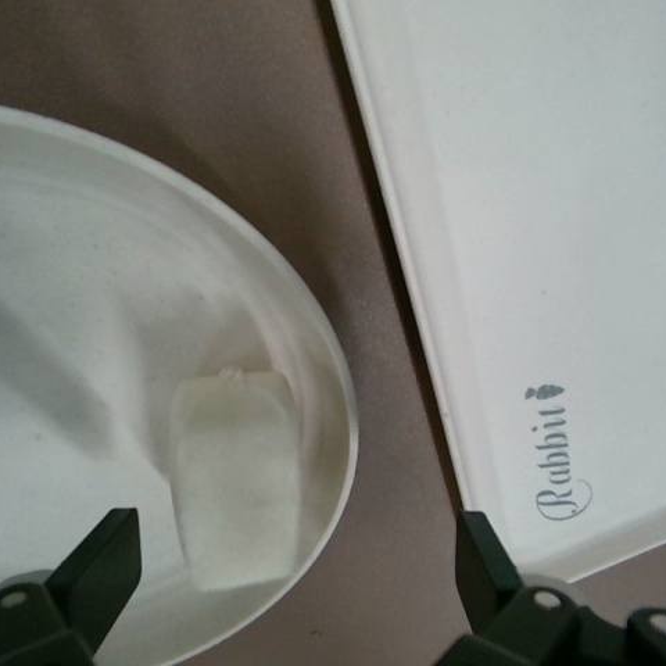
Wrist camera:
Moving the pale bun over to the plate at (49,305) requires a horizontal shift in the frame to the left.
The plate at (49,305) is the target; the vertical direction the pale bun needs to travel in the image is up.
